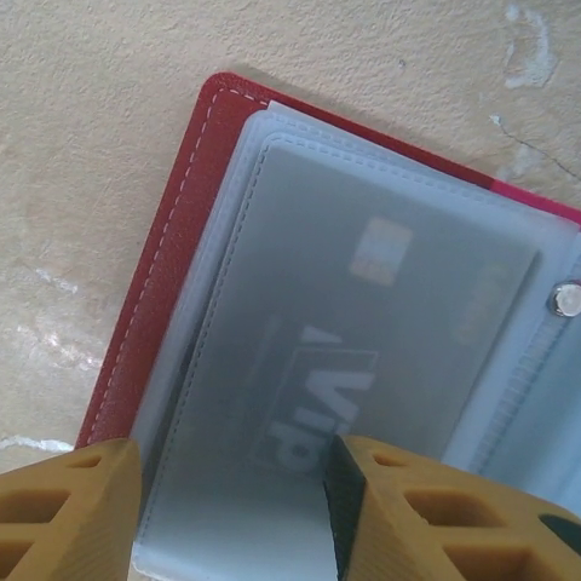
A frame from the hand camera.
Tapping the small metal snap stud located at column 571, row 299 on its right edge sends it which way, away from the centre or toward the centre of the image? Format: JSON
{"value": "toward the centre"}
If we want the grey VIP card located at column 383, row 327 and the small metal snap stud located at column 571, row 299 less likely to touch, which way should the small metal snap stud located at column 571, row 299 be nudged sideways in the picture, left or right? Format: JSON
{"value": "right"}
